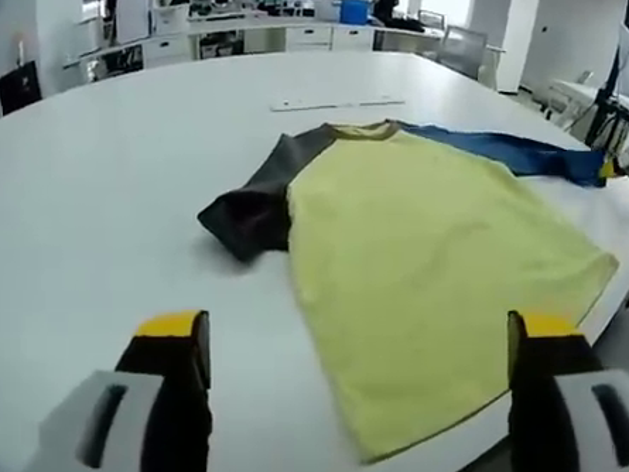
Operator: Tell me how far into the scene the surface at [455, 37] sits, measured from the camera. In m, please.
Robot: 2.316 m.
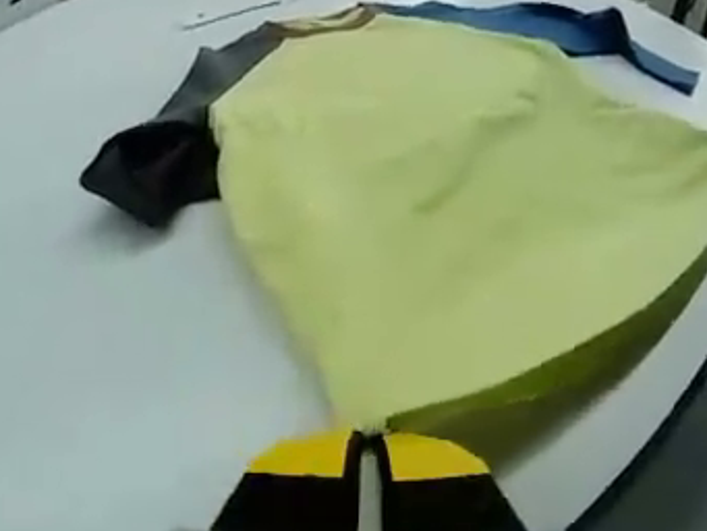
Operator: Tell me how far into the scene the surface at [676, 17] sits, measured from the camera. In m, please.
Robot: 0.687 m.
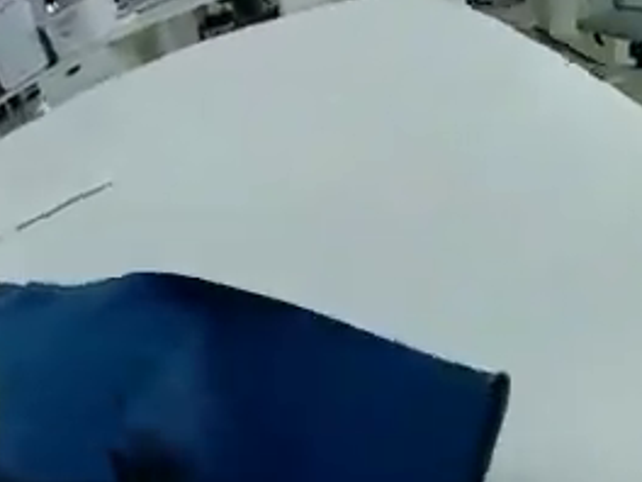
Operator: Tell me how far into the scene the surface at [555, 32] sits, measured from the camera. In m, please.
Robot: 2.858 m.
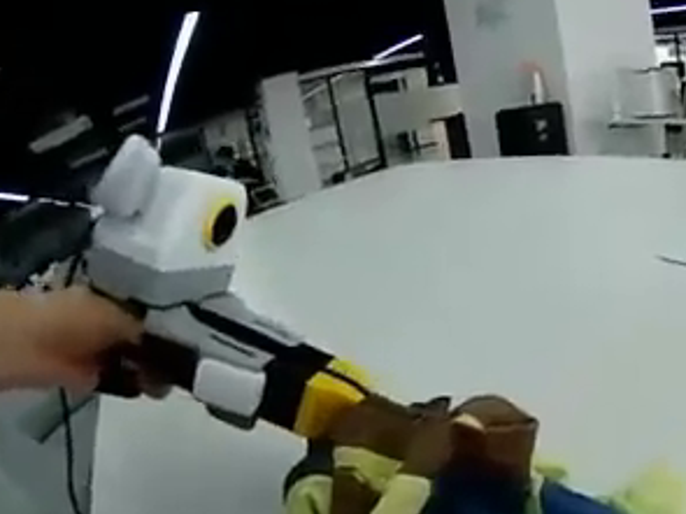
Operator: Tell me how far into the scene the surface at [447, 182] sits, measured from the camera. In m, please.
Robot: 1.207 m.
